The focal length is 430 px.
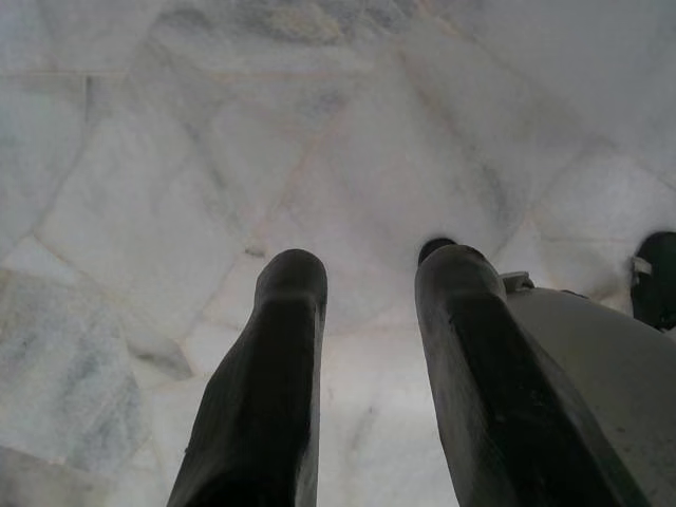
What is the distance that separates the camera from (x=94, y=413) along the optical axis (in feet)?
2.250

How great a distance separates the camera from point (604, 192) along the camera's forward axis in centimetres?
56.8

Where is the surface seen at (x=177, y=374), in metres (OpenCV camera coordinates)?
(-0.255, 0.192, 0.664)

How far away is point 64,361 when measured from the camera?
686 mm

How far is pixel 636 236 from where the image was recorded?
1.863 ft

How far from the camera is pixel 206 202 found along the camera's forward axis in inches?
25.07

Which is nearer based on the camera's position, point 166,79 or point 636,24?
point 636,24

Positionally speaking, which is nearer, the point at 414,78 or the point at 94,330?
the point at 414,78

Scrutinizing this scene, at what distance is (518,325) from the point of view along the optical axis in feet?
0.248

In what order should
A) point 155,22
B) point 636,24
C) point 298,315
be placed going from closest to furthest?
point 298,315, point 636,24, point 155,22

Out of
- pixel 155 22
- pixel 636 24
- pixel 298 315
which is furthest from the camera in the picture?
pixel 155 22

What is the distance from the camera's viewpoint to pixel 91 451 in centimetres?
69.1

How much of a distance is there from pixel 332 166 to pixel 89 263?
0.411 m

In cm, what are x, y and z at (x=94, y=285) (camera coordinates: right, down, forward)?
(-38.9, 5.5, 67.0)

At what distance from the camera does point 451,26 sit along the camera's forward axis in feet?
1.888

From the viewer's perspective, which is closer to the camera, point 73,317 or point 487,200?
point 487,200

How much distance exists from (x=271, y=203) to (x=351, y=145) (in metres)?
0.140

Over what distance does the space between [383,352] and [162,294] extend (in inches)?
13.67

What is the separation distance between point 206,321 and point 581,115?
60.0 centimetres

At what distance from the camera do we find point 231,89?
62.0 cm

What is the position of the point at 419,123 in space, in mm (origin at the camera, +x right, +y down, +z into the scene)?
(105, -175, 589)

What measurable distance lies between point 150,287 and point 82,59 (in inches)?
14.24

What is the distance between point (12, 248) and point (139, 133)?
287 millimetres
